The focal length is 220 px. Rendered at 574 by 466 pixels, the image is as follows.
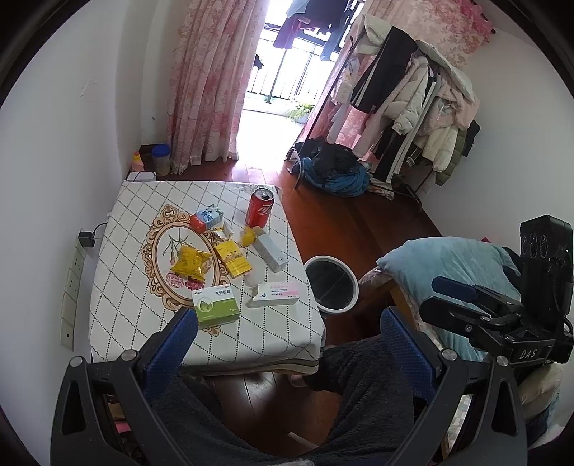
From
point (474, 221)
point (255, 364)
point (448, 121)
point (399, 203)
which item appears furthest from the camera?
point (399, 203)

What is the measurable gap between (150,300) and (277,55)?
3.022 meters

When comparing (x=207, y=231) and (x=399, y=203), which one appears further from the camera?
(x=399, y=203)

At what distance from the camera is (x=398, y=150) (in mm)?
1362

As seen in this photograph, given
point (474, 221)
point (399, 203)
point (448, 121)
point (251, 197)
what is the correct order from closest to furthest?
point (251, 197) < point (448, 121) < point (474, 221) < point (399, 203)

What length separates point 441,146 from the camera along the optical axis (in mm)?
1282

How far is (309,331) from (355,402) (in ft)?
0.675

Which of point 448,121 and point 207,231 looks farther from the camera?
point 448,121

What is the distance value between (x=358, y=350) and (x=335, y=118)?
4.600 feet

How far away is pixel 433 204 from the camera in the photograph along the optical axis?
6.222 ft

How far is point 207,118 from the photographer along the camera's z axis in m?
1.198

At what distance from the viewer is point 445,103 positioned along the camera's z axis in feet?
3.547

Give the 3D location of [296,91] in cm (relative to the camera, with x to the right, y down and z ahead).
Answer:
(10.2, -212.5, 254.7)

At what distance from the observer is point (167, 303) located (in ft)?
1.361

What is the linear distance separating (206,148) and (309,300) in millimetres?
1357

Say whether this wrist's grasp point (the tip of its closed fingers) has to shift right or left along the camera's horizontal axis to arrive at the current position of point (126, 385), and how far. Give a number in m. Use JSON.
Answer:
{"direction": "left", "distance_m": 0.055}

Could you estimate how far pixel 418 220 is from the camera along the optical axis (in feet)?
6.380

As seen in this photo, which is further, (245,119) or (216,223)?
(245,119)

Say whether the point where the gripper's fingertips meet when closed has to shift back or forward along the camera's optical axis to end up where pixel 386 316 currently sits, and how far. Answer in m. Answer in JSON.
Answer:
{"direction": "back", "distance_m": 0.028}

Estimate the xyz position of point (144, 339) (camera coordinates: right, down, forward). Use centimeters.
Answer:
(-29.7, 19.9, 34.5)

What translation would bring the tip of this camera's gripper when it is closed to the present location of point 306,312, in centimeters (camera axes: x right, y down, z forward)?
(4.4, 13.7, 38.8)

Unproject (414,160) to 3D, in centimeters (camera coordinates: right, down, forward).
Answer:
(106.1, -69.5, 154.3)

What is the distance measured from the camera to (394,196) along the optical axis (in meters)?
2.062

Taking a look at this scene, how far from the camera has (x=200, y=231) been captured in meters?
0.554

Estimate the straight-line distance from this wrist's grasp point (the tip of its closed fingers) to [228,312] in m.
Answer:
0.311

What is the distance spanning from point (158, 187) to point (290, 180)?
1151mm

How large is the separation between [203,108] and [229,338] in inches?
51.40
